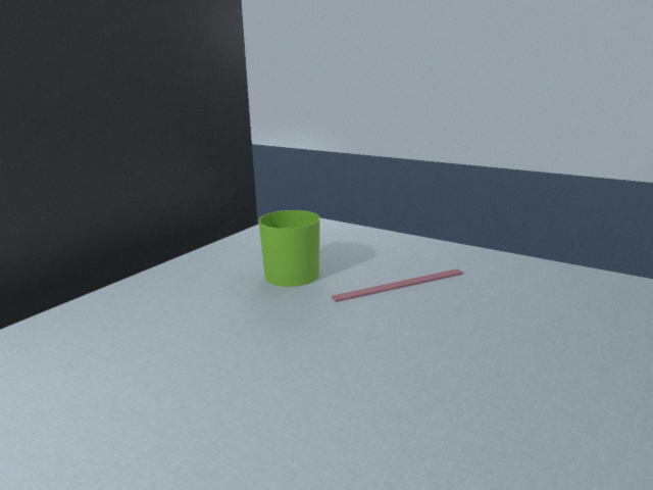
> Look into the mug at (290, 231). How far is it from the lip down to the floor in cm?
9.4 cm
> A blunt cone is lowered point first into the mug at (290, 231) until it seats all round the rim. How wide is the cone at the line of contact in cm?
9.4 cm
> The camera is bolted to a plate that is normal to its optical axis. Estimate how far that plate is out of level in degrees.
69°
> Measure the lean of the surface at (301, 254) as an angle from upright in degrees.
2°
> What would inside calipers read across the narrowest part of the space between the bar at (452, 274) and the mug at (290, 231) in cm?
6.3 cm
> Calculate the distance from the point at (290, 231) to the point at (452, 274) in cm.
27.4 cm
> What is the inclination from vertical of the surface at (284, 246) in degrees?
2°
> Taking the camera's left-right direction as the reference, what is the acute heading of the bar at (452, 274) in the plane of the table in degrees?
23°
